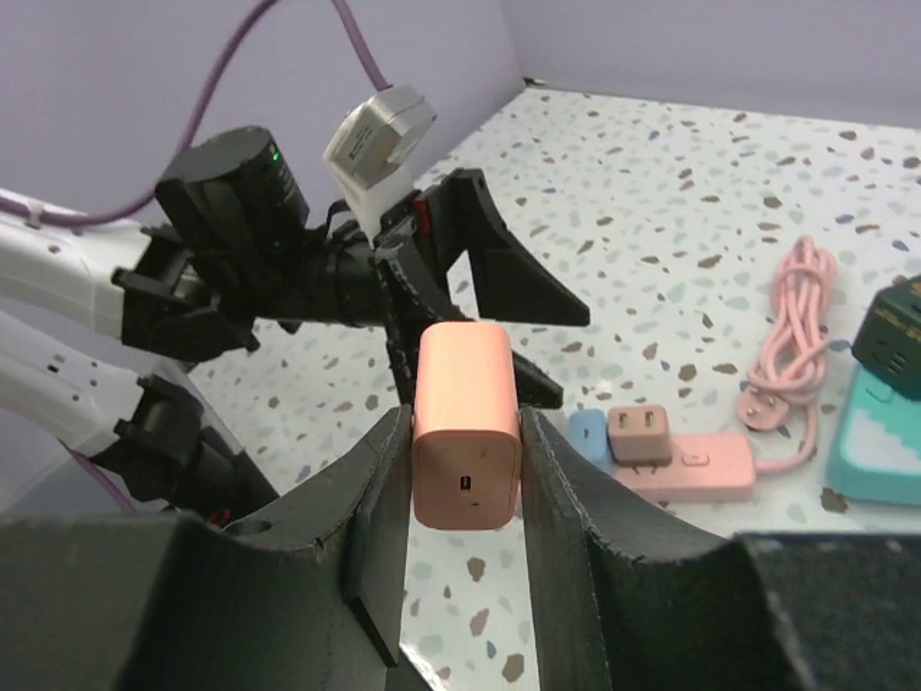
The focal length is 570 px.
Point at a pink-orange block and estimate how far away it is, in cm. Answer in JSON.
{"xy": [466, 425], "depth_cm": 13.0}
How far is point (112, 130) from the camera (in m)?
0.644
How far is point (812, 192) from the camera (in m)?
0.574
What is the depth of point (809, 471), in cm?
40.4
